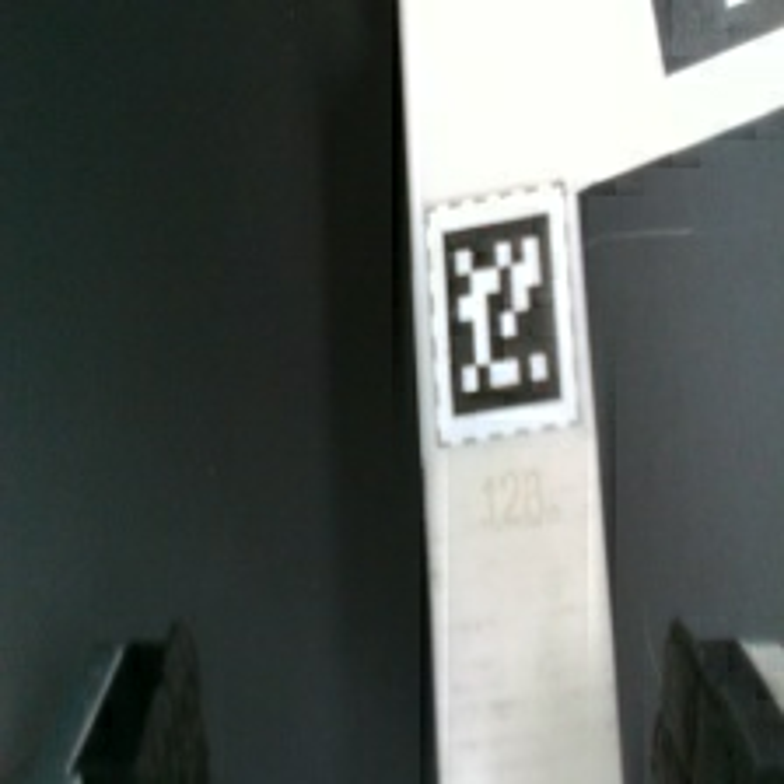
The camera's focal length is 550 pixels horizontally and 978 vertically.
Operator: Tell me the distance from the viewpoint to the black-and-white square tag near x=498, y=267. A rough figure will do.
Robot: around 10 centimetres
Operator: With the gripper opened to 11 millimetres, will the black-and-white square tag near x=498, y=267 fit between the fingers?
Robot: no
